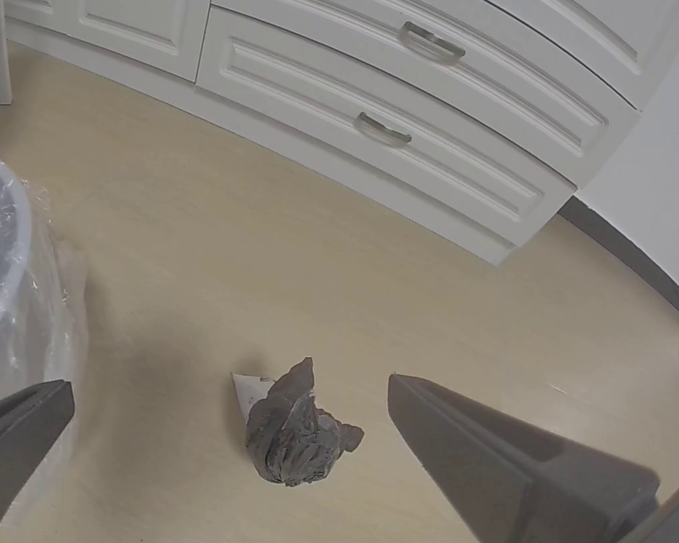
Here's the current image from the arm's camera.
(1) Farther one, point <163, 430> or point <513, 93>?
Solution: point <513, 93>
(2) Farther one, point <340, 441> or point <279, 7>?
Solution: point <279, 7>
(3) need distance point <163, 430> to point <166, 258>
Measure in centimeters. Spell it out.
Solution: twenty-four centimetres
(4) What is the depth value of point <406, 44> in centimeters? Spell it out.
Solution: fifty-two centimetres
